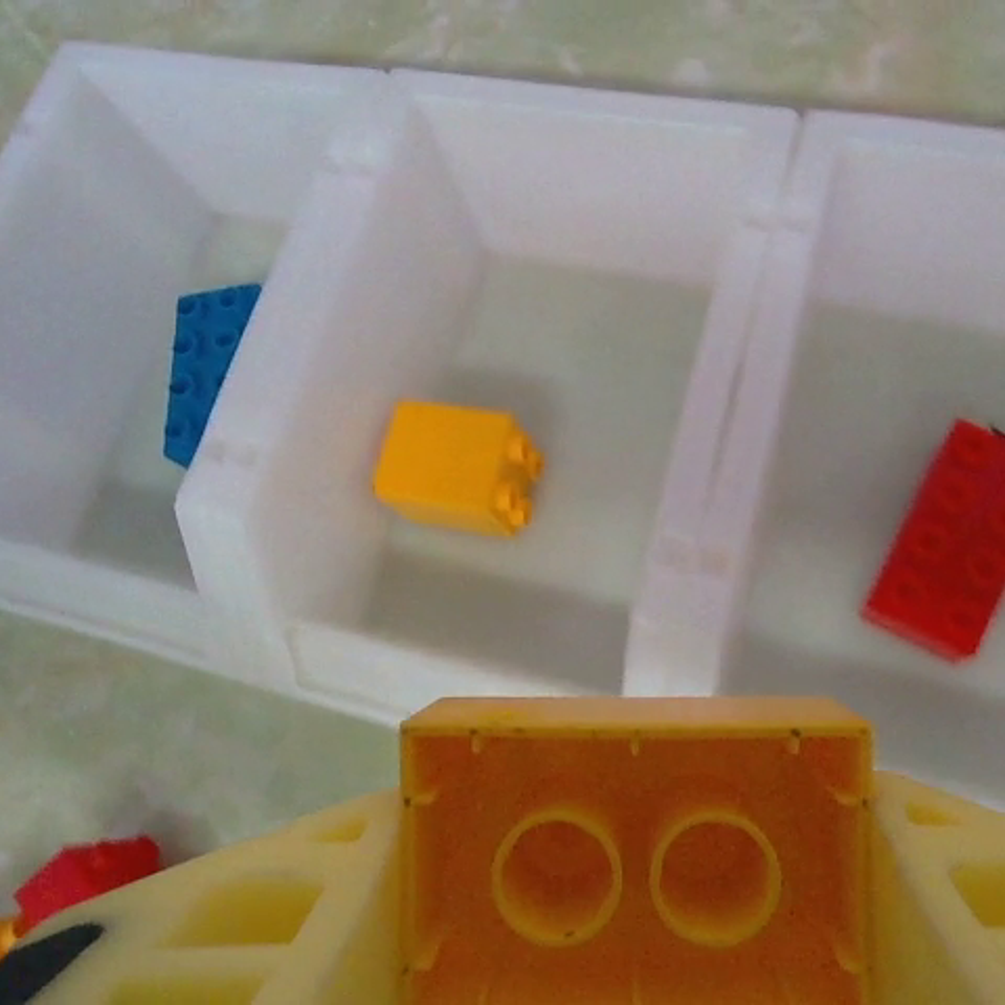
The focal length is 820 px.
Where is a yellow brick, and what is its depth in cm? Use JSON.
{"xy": [459, 470], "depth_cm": 24.5}
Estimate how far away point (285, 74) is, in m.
0.246
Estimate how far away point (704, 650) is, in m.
0.178
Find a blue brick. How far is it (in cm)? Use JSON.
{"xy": [208, 319], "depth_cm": 29.2}
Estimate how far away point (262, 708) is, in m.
0.269
